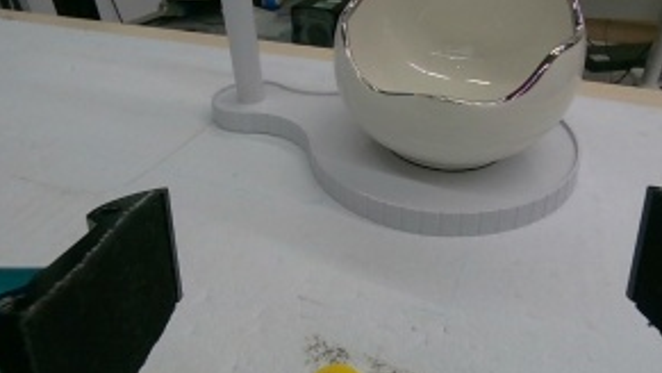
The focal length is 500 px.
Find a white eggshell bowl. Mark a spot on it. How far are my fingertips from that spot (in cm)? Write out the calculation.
Where the fingertips would meet: at (389, 217), depth ≈ 11.2 cm
White eggshell bowl: at (458, 46), depth ≈ 32.2 cm
Ahead = object depth − fingertip depth = 32.2 − 11.2 = 21.0 cm
Right of the fingertips ≈ 6.2 cm
Down from the fingertips ≈ -9.9 cm
Total distance = √(ahead² + right² + down²) = √(21.0² + 6.2² + (-9.9)²) = 24.0 cm
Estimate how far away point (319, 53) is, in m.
0.521
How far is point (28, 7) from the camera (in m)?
1.894
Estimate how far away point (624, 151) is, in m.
0.321
